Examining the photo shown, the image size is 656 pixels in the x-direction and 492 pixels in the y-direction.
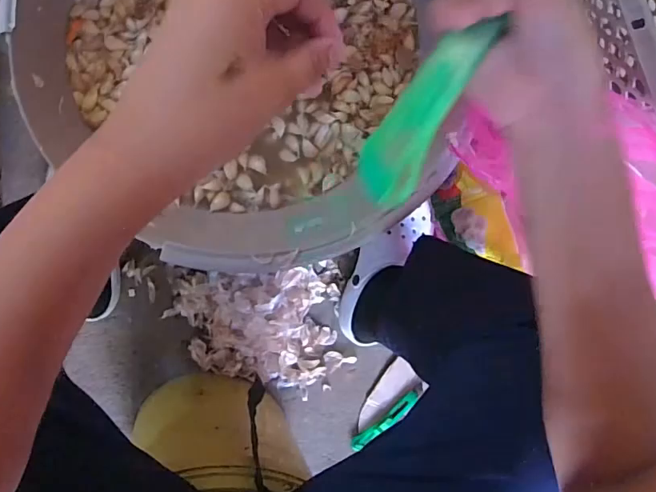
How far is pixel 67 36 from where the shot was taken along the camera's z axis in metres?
0.492

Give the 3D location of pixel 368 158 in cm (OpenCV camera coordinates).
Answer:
(2.1, -4.4, 24.6)

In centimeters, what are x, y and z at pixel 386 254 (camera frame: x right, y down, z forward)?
(7.9, 1.1, 66.7)

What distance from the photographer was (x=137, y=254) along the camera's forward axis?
0.642 metres

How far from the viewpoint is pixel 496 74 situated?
204 mm

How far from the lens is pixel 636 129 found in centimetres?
38.7

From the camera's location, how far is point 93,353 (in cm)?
64.6

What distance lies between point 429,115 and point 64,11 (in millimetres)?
488

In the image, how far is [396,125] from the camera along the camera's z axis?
9.33 inches

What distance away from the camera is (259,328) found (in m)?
0.651

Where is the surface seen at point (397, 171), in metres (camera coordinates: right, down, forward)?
(0.034, -0.036, 0.239)

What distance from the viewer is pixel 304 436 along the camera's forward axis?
766mm

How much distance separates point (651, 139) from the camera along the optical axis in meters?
0.374
